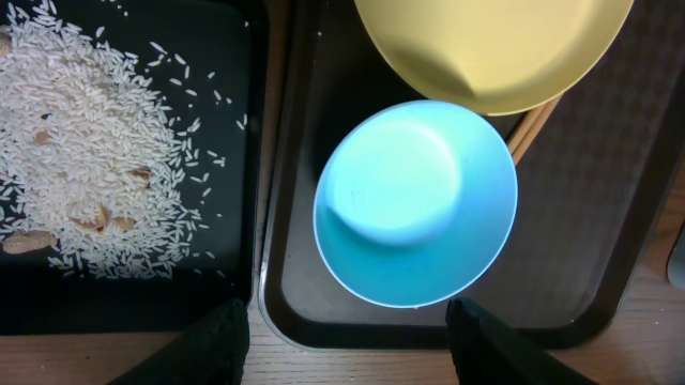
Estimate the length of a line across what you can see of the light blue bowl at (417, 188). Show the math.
Real size: about 12.1 cm
Opposite edges: (338, 280), (491, 127)
Size in the image = sqrt((491 - 338)^2 + (280 - 127)^2) = 216 px
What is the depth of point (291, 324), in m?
0.243
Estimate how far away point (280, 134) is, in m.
0.210
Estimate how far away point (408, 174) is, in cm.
23.3
